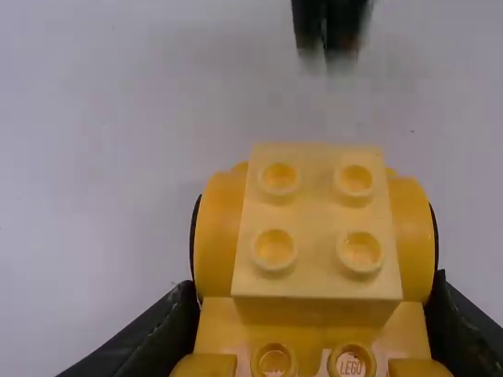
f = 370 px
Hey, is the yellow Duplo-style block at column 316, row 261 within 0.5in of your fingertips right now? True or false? false
